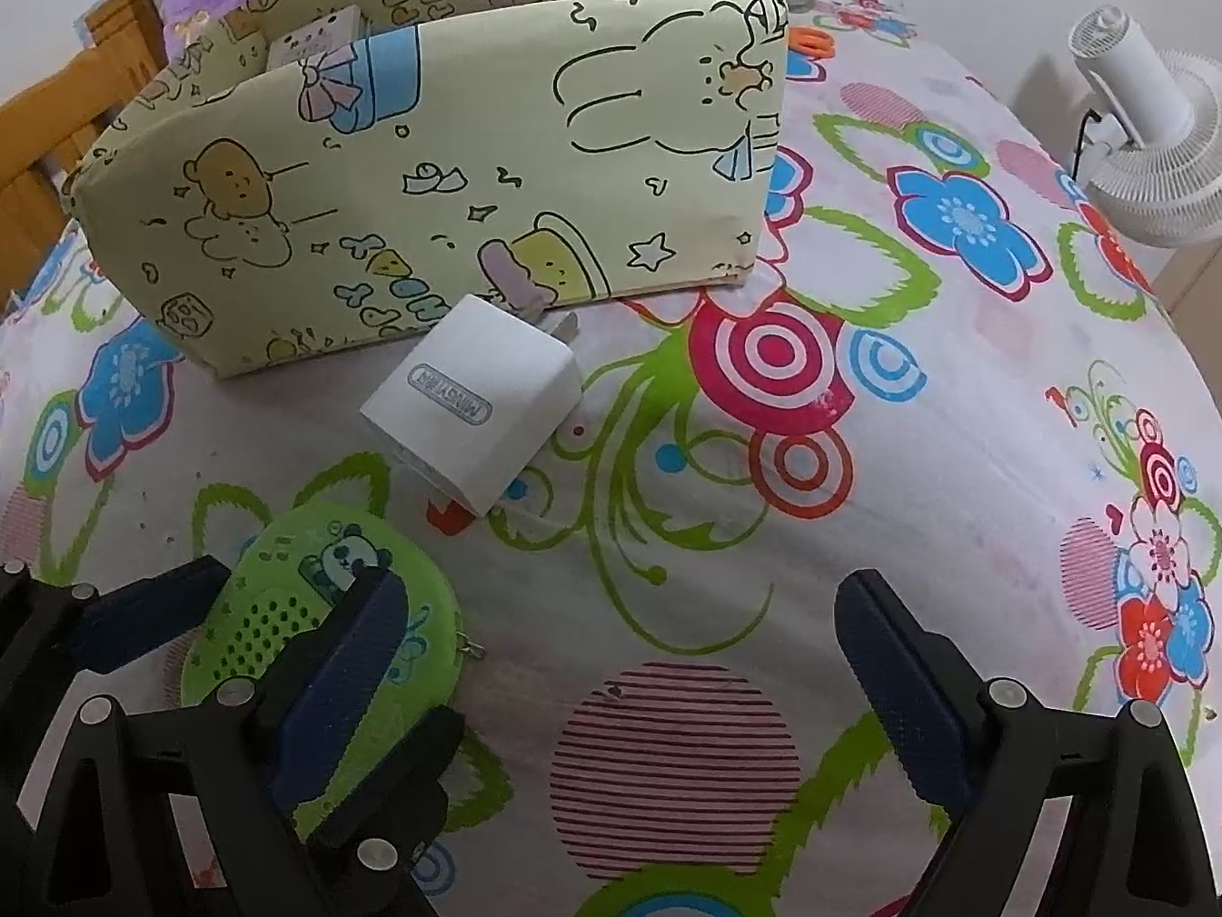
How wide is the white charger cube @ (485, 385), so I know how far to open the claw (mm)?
44 mm.
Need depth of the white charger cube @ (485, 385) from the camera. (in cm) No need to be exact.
14 cm.
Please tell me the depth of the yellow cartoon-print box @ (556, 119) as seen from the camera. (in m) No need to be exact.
0.11 m.
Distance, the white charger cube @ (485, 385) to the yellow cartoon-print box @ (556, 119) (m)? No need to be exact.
0.07 m.
